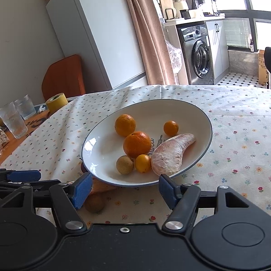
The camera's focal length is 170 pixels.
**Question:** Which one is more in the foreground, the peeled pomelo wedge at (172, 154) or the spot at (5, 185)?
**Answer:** The spot at (5, 185)

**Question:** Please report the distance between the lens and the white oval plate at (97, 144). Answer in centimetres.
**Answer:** 29.5 cm

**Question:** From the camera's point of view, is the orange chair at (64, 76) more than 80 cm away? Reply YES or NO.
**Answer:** YES

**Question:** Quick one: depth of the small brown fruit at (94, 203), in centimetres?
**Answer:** 20.3 cm

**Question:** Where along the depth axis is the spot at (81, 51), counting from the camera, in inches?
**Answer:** 41.1 in

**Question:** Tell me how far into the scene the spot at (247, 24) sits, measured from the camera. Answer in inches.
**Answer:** 66.3 in

